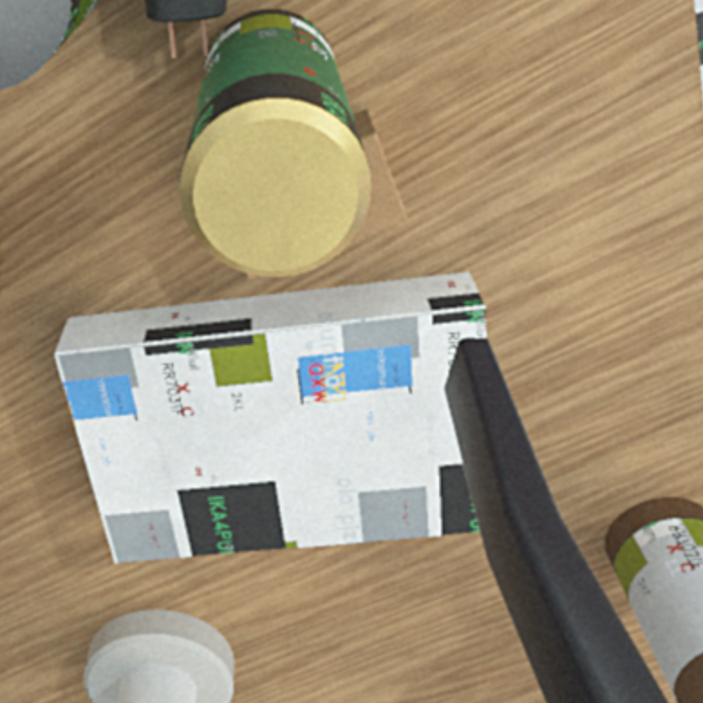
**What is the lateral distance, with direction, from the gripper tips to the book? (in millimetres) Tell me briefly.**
24 mm right, more or less.

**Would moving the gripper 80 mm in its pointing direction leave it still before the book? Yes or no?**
yes

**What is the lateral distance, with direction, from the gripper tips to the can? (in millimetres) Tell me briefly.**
About 15 mm right, I think.

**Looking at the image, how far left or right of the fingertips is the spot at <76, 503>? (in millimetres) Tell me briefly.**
Roughly 80 mm left for the spot at <76, 503>.

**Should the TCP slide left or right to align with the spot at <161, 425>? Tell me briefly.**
The spot at <161, 425>? left.

